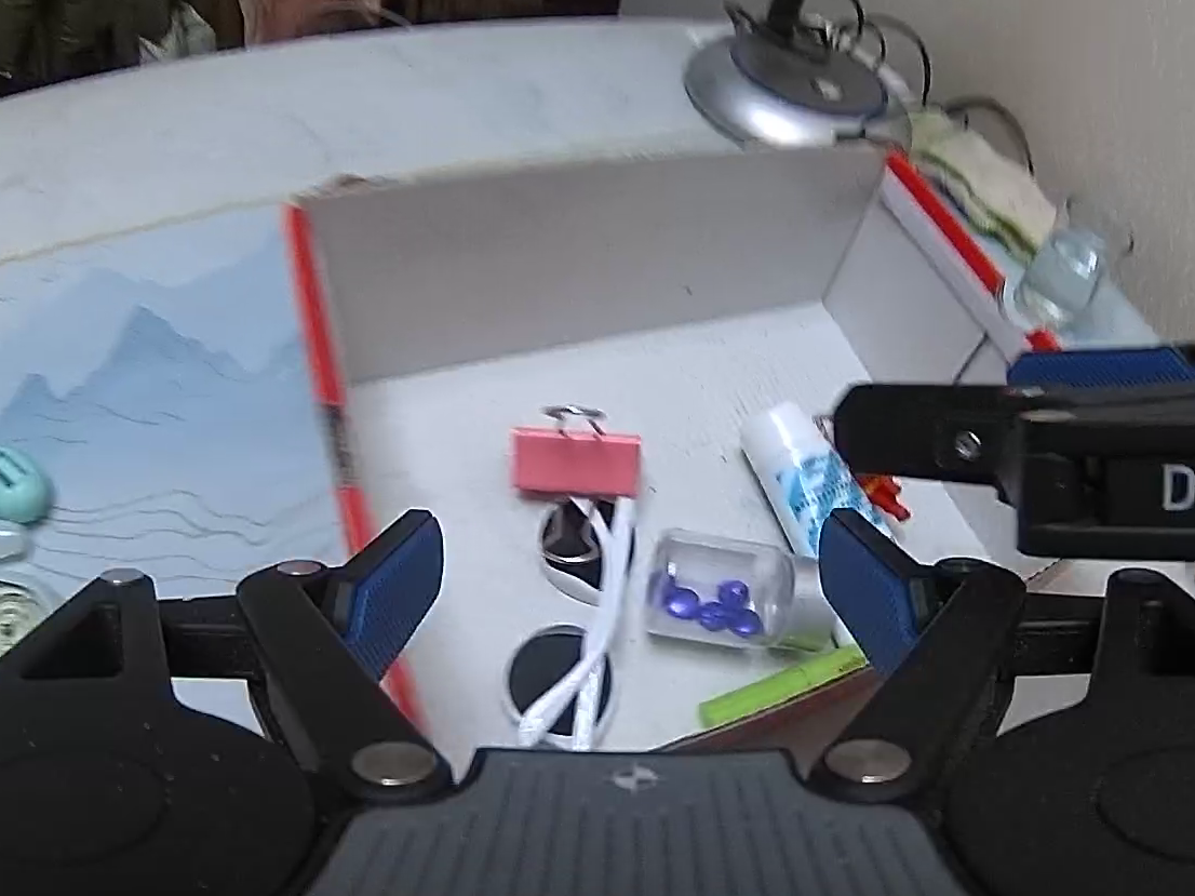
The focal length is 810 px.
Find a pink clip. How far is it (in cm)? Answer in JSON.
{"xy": [560, 462], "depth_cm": 31.6}
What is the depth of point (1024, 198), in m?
0.566
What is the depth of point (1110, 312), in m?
0.516
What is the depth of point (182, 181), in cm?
41.7
